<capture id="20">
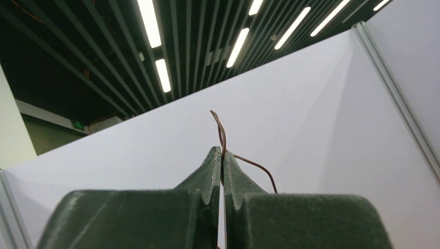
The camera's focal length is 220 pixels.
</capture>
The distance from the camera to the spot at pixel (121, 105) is 3.260 m.
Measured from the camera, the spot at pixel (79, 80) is 2.364 m away.
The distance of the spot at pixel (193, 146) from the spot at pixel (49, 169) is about 0.383 m.
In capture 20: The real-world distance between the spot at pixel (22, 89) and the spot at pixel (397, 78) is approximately 2.840 m.
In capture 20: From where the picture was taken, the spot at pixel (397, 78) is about 0.782 m away.
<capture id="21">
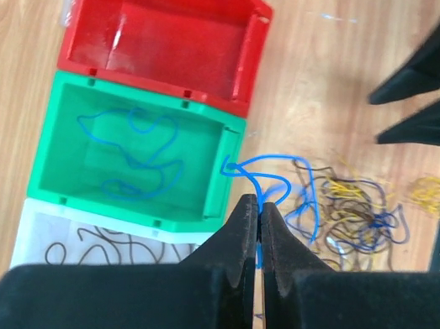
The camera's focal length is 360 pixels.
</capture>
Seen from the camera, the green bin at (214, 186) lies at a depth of 0.368 m.
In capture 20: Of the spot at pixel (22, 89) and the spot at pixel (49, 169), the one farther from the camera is the spot at pixel (22, 89).
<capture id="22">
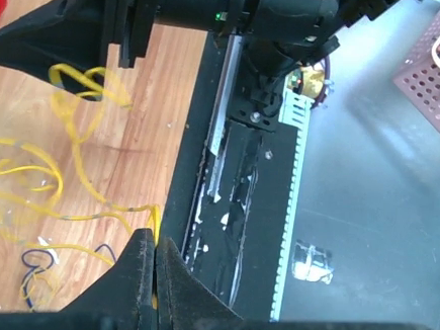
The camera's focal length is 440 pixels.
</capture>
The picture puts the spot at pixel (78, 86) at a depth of 0.258 m.
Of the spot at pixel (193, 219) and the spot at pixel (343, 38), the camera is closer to the spot at pixel (193, 219).
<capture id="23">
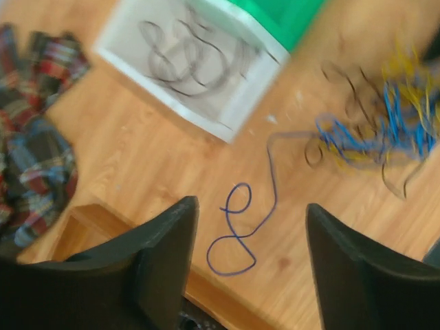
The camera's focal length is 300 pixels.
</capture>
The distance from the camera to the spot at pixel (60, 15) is 0.473 m.
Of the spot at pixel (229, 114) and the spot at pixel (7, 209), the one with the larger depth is the spot at pixel (7, 209).
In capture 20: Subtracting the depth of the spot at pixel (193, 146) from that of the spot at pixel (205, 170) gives -0.556 m.
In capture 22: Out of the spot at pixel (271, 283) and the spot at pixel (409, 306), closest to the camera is the spot at pixel (271, 283).
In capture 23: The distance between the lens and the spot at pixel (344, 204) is 0.322 m.
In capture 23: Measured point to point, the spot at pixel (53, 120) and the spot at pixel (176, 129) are 0.209 m apart.
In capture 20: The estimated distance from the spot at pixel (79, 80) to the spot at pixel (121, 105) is 0.914 m.
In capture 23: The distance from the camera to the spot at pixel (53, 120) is 0.475 m.
